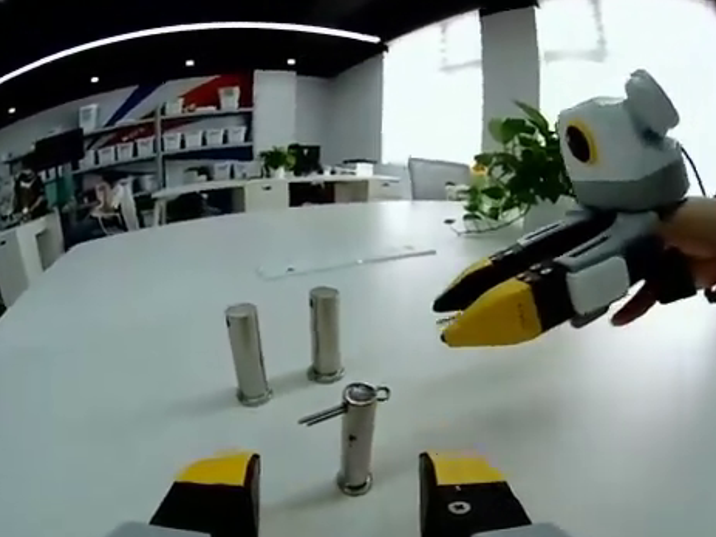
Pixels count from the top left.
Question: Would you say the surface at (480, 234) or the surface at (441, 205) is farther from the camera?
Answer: surface at (441, 205)

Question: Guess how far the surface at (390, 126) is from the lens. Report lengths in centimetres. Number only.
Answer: 414.1

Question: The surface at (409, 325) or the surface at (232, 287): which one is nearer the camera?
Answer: surface at (409, 325)

